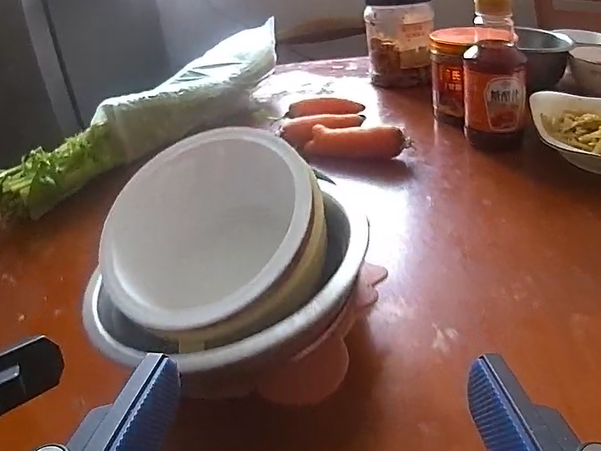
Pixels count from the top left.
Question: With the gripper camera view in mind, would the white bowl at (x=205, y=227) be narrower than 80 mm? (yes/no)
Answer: No

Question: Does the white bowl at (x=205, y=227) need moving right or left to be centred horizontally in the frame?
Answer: Right

